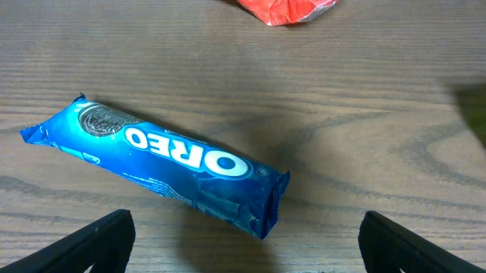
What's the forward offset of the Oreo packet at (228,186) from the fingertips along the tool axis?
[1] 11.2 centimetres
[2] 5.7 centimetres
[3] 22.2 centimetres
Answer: 2
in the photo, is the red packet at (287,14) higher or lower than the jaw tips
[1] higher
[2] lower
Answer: 1
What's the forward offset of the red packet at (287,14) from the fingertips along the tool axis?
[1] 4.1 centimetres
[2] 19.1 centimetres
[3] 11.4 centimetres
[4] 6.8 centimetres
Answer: 2
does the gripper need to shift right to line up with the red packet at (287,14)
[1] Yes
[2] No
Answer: 1
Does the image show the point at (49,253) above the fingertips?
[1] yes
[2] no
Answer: 2
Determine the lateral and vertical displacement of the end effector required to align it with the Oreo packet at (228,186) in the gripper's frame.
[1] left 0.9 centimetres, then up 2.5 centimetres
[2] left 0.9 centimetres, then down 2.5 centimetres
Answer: 2
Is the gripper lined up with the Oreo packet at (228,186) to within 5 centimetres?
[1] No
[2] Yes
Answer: 2
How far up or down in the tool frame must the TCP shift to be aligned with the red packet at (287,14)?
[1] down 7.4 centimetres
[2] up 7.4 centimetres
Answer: 2
